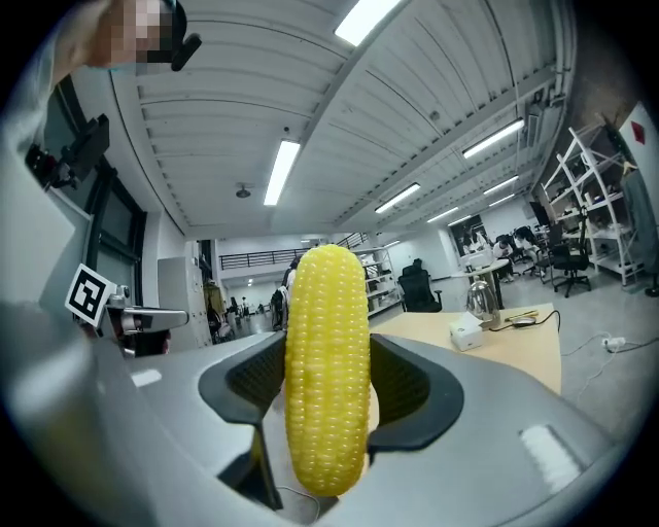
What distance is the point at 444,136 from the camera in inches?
68.22

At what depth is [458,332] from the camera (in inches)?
17.45

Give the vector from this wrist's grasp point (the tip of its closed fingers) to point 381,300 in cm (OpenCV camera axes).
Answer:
(141.7, 111.4, 395.4)

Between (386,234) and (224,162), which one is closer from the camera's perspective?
(224,162)

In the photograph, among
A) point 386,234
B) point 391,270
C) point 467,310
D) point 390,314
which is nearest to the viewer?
point 467,310

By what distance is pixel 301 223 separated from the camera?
3977 mm

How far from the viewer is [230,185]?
201.9 centimetres

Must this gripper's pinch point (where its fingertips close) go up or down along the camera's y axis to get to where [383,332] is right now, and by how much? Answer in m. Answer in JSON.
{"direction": "down", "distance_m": 0.413}

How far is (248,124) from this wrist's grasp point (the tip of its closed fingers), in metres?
2.03

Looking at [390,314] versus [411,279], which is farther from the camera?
[390,314]

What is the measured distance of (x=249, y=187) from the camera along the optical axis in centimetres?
220.8

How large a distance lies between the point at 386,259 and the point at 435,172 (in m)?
2.77

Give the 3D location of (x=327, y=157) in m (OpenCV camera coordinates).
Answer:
(-0.031, -1.458, 2.045)

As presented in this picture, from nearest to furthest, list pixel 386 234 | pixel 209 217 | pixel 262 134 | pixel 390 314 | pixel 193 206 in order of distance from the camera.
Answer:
pixel 262 134 → pixel 193 206 → pixel 209 217 → pixel 390 314 → pixel 386 234

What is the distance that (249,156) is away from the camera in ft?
5.42

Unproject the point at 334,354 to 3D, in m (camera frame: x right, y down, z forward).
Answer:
(0.002, 0.056, 0.081)

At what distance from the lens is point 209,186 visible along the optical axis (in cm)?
187.7

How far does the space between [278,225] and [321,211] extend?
43.79 inches

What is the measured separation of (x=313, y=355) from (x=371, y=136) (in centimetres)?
245.8

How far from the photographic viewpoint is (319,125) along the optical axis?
1303 millimetres

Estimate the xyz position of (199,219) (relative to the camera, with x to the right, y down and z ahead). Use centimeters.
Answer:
(-261.3, -75.6, 251.9)

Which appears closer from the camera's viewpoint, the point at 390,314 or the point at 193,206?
the point at 193,206

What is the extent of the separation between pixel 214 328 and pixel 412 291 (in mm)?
3920

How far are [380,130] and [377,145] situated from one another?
0.911 ft

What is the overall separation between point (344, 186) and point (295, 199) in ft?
3.26

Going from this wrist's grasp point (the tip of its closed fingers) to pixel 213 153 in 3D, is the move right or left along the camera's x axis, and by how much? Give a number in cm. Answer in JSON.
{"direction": "left", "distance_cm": 139.9}

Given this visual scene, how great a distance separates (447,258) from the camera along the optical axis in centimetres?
431.6
